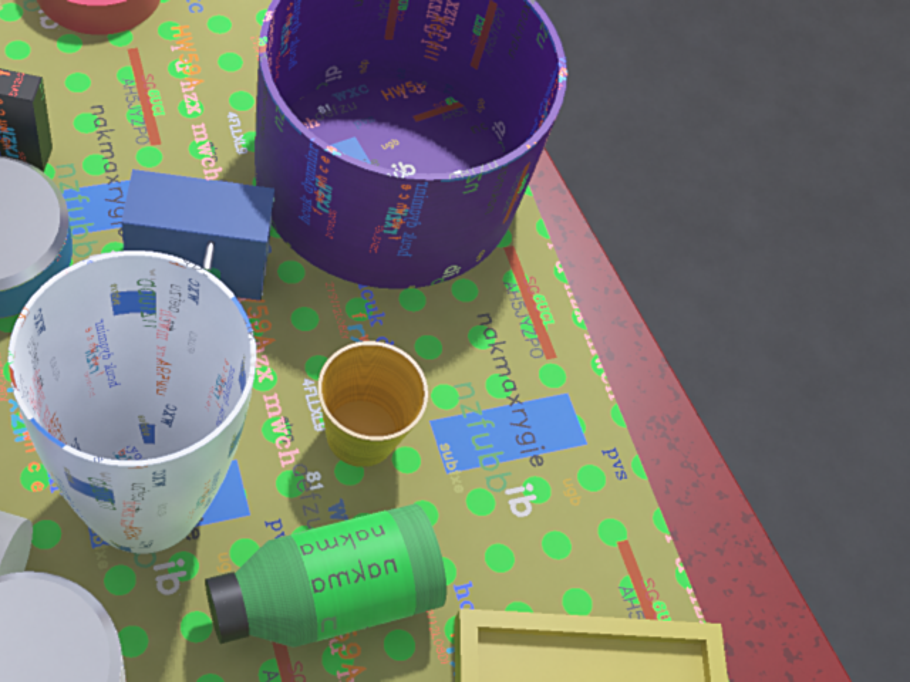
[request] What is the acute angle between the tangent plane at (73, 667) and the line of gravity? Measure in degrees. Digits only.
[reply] 90
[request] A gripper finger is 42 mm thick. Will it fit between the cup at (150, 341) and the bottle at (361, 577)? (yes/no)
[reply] no
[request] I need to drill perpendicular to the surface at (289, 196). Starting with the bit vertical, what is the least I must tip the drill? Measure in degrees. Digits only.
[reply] 88
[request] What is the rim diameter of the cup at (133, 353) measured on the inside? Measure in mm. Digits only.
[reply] 92
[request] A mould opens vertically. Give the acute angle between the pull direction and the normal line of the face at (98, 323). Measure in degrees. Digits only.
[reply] 85
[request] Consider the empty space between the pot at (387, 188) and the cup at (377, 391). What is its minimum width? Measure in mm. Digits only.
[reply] 61
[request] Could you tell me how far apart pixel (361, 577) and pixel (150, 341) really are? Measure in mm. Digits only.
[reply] 142
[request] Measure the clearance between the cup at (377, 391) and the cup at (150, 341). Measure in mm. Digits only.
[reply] 48
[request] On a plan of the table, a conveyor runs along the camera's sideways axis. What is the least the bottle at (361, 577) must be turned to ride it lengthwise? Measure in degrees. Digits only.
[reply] 20
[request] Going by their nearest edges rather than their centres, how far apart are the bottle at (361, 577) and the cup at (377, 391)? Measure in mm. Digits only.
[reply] 30
